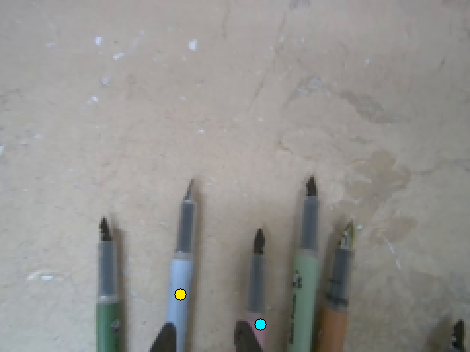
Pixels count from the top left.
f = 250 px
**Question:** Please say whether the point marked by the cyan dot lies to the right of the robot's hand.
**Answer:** Yes

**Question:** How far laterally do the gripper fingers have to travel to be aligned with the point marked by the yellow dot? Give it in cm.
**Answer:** 1.0 cm left

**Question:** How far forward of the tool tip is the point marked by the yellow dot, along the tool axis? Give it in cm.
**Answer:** 3.3 cm

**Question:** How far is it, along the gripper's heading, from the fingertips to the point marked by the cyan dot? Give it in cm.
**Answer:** 2.7 cm

